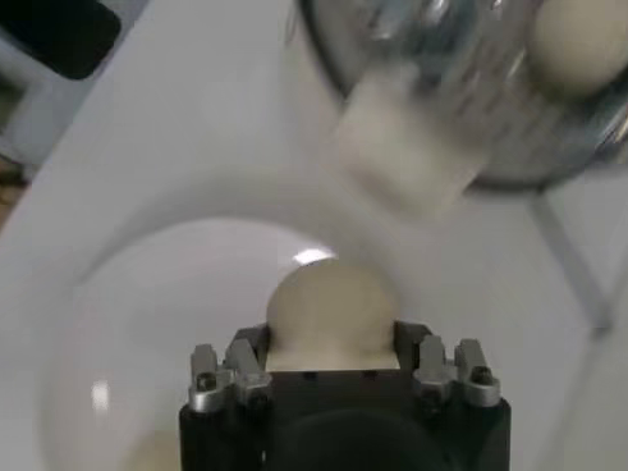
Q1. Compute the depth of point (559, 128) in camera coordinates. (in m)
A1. It's roughly 0.299 m from the lens.

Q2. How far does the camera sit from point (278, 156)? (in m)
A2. I'd say 0.423 m.

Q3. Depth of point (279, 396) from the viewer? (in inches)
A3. I'd estimate 5.9 in.

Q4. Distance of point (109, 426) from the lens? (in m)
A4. About 0.369 m from the camera.

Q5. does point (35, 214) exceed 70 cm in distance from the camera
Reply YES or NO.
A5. NO.

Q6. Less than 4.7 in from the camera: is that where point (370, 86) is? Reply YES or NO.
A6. NO.

